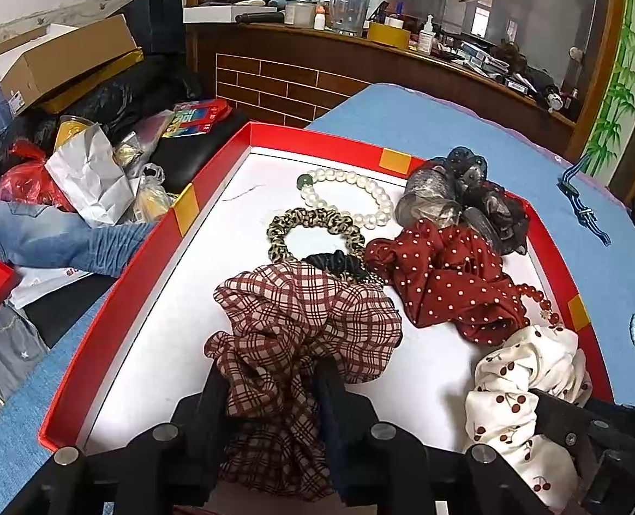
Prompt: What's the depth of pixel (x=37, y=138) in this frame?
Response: 56.4cm from the camera.

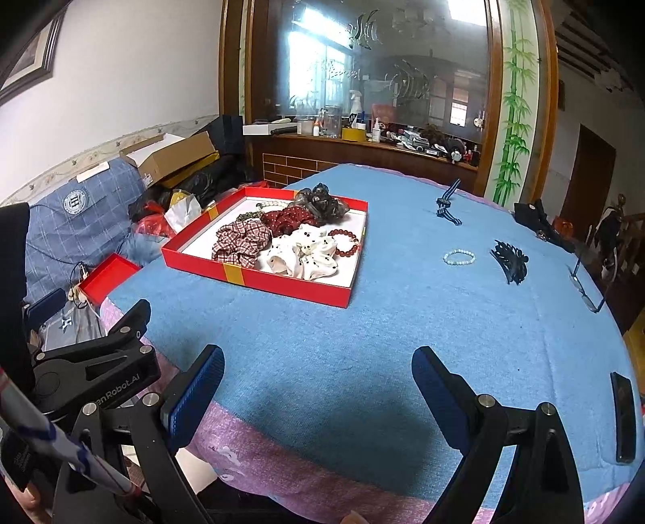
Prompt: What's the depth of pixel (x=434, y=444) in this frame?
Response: 14.9cm from the camera.

